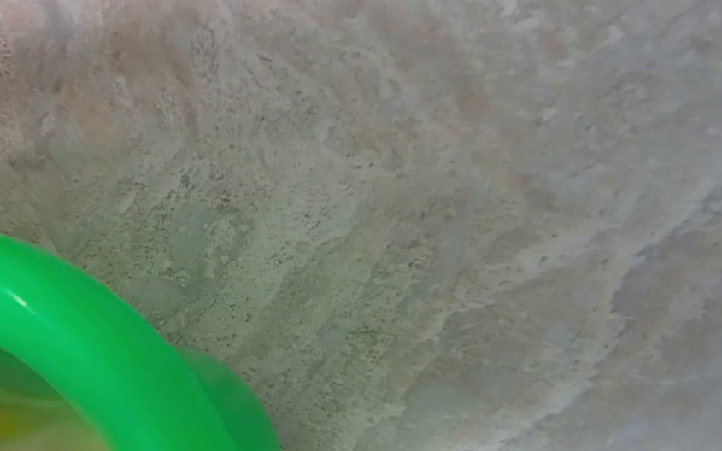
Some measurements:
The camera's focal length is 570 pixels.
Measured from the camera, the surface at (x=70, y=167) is 185 millimeters away.
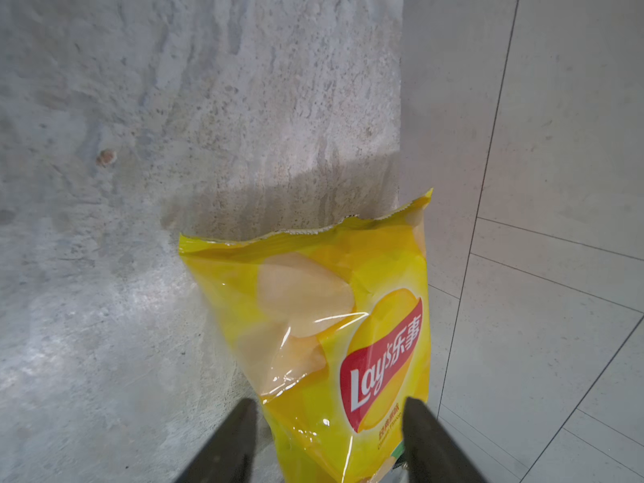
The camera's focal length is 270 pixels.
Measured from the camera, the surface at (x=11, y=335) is 95 millimeters away.
